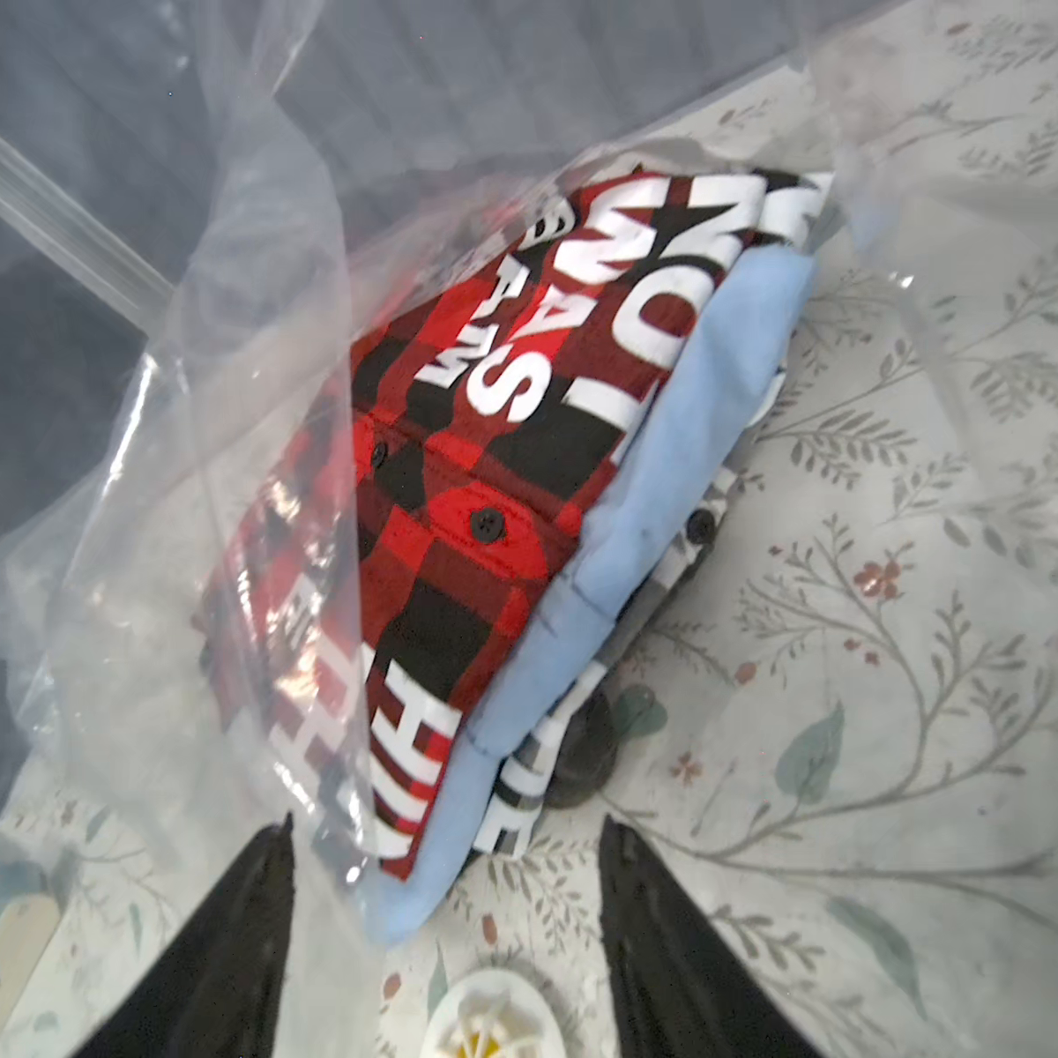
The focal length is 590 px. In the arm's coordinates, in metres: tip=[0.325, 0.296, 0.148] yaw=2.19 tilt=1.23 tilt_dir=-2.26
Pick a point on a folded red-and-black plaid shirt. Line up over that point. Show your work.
Folded red-and-black plaid shirt: at (454, 512)
Spot straight below the gripper: (712, 943)
Offset right in the picture ≈ -0.037 m
Offset up in the picture ≈ 0.119 m
Picture right, in the arm's axes = (cos(yaw), sin(yaw)) = (cos(2.19), sin(2.19)) = (-0.580, 0.814)
Picture up, in the arm's axes = (-sin(yaw), cos(yaw)) = (-0.814, -0.580)
Move = offset right × picture right + offset up × picture up = -0.037 × (-0.580, 0.814) + 0.119 × (-0.814, -0.580) = (-0.075, -0.099) m
Goal = tip + move = (0.325, 0.296) + (-0.075, -0.099) = (0.250, 0.197) m
Length of the move = √((-0.075)² + (-0.099)²) = 0.124 m
Already lined up (within 0.02 m)? 0.124 ≥ 0.02, so no
